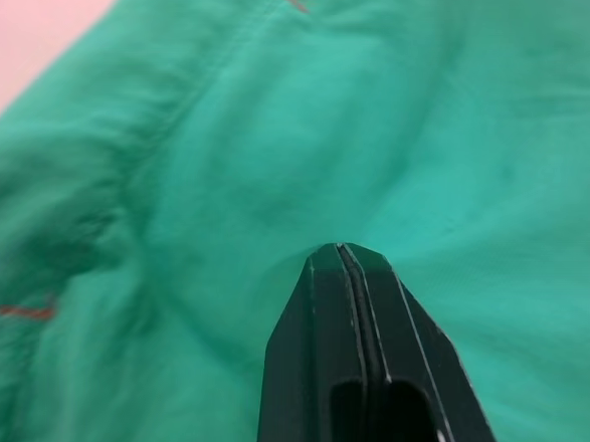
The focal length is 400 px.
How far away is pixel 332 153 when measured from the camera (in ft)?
0.324

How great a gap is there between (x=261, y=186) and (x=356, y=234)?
0.026m

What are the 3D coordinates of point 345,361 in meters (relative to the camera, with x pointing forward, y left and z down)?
(0.058, -0.007, 0.021)

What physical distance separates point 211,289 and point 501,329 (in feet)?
0.212

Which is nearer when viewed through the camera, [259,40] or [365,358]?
[365,358]

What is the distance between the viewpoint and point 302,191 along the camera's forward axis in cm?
9.5

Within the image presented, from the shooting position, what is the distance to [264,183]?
9.3cm

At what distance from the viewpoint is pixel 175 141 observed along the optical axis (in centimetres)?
9.0

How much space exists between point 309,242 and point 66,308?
0.052 metres

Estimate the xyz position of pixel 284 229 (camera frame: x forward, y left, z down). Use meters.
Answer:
(0.094, 0.002, 0.002)

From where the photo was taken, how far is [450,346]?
0.063 metres

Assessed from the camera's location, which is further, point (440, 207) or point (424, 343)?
point (440, 207)

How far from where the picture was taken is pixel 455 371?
5.9cm

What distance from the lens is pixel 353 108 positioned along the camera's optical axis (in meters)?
0.101

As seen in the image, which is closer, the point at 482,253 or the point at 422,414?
the point at 422,414

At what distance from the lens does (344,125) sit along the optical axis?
0.100 meters

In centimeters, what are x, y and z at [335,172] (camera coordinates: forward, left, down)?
(9.8, -1.0, -1.2)

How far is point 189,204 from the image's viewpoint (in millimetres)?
89
